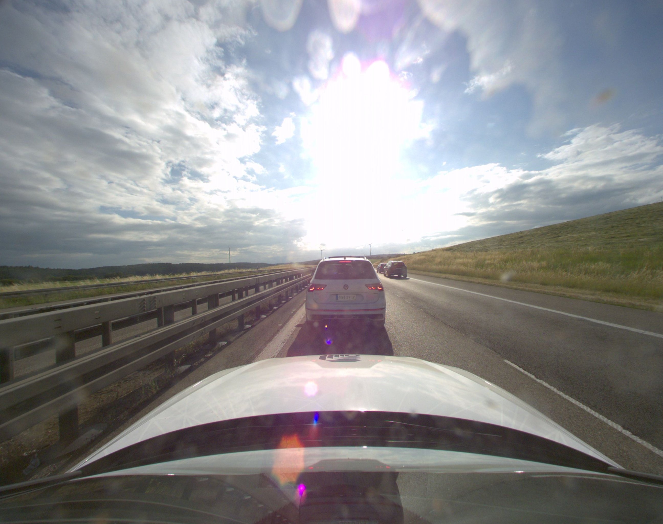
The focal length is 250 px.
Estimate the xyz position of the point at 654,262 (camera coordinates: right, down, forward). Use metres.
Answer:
(20.24, 0.13, 15.77)

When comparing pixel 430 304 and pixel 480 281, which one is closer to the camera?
pixel 430 304

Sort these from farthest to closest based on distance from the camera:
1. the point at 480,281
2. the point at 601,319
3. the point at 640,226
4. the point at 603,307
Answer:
the point at 640,226 → the point at 480,281 → the point at 603,307 → the point at 601,319

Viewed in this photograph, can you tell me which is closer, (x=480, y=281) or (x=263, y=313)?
(x=263, y=313)

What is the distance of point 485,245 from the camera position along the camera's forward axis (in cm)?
6081

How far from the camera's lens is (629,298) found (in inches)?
384

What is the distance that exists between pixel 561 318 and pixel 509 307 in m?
1.49

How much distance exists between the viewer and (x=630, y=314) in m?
6.81

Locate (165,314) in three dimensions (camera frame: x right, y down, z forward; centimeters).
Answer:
(-256, 80, 372)

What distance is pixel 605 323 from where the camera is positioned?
5.90 m

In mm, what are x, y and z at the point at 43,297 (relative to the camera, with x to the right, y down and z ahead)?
(-16159, 2022, 13682)

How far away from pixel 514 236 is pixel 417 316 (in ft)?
248

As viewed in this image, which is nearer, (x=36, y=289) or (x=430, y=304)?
(x=430, y=304)

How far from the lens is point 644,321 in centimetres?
601

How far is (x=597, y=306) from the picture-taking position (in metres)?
8.06

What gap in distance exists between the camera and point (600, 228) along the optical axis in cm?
4174

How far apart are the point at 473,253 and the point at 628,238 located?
67.8 ft

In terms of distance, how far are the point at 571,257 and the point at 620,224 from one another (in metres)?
32.3

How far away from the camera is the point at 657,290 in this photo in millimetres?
9905

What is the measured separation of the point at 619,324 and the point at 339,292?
6644 millimetres

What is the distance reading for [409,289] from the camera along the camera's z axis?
13425 millimetres

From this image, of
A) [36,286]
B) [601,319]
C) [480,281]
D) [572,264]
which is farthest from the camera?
[572,264]

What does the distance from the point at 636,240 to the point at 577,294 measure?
27.4m
